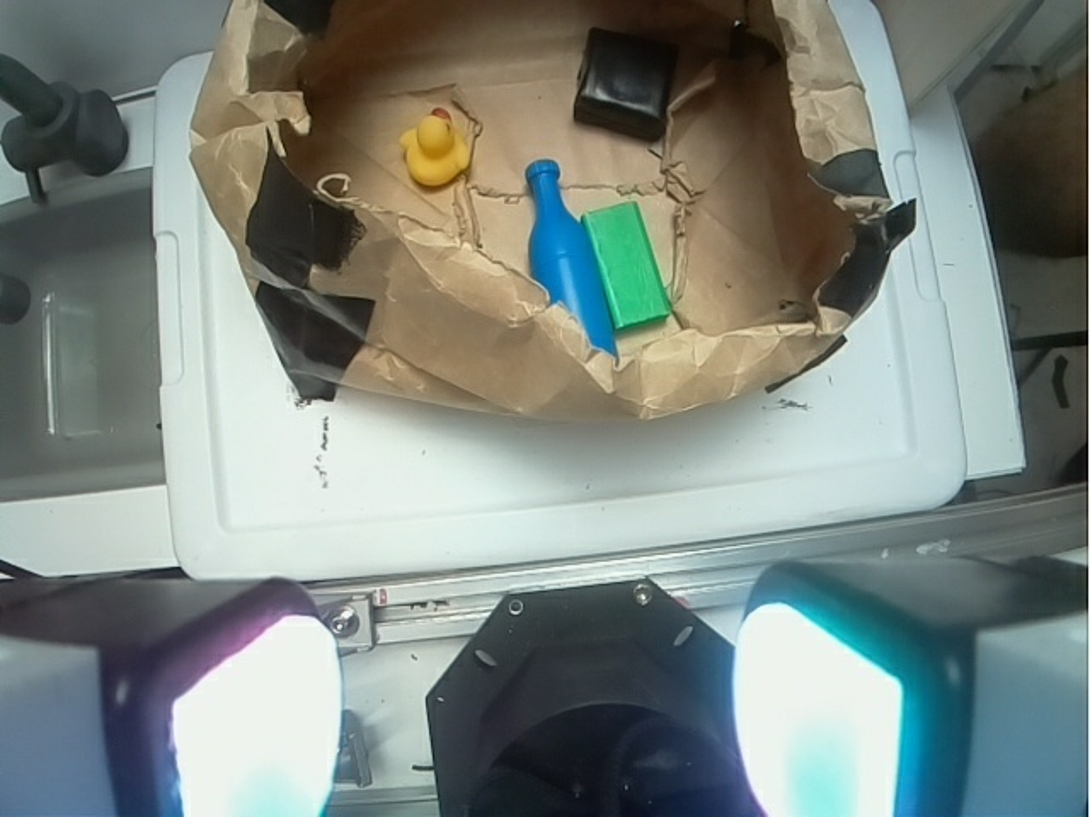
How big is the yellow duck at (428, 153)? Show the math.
Physical size ≈ 3.1 cm
Edges: (407, 166), (460, 134)
Apparent size = √((460 - 407)² + (166 - 134)²) = 62 px
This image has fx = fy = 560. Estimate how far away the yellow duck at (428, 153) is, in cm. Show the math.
Depth = focal length × physical size / apparent size = 560 × 3.1 / 62 = 28.0 cm
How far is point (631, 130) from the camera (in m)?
0.285
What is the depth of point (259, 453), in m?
0.284
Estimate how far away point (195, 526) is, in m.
0.281
